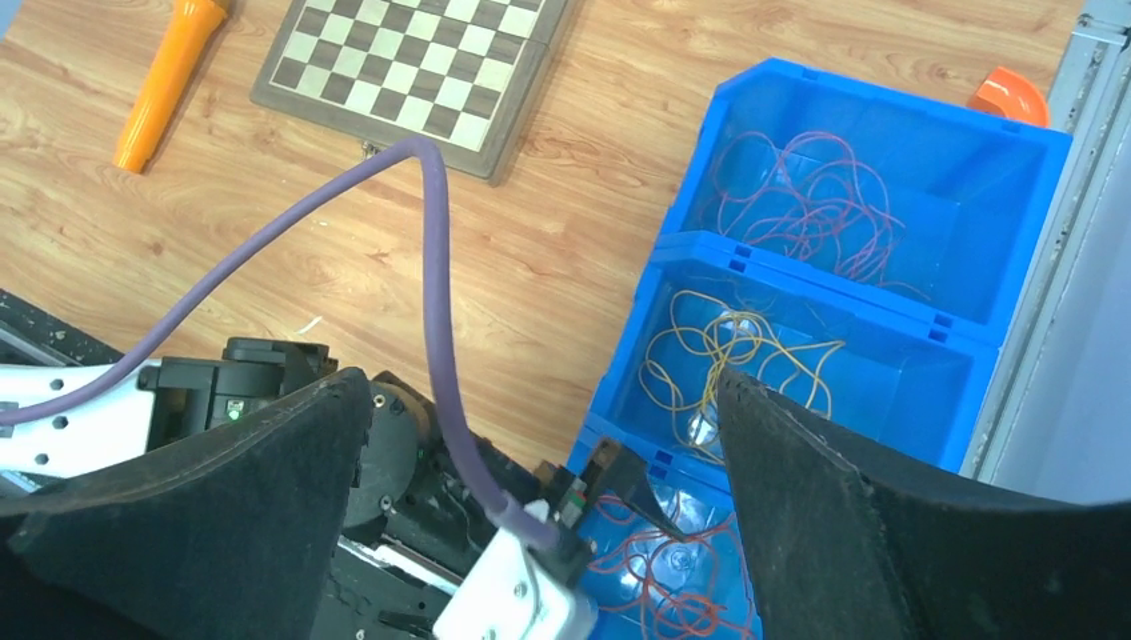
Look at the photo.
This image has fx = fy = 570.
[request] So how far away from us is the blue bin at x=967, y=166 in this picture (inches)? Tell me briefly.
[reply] Maybe 16.9 inches.
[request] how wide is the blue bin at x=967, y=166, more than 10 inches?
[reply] no
